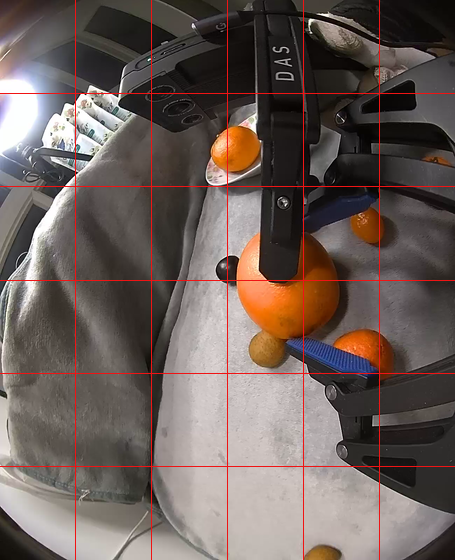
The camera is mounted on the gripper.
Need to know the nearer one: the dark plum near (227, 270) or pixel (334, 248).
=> The nearer to the camera, of the dark plum near (227, 270) and pixel (334, 248), is pixel (334, 248).
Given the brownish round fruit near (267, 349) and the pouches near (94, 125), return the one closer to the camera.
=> Between the brownish round fruit near (267, 349) and the pouches near (94, 125), the one that comes first in depth is the brownish round fruit.
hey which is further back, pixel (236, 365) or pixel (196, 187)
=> Checking pixel (236, 365) against pixel (196, 187), the farther from the camera turns out to be pixel (196, 187).
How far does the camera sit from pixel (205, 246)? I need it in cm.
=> The picture puts pixel (205, 246) at a depth of 28 cm.
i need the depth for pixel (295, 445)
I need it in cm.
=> Pixel (295, 445) appears at a camera distance of 11 cm.
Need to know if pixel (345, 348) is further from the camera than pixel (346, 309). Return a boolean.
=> false
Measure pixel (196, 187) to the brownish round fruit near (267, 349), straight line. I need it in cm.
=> The vector from pixel (196, 187) to the brownish round fruit near (267, 349) has a length of 31 cm.
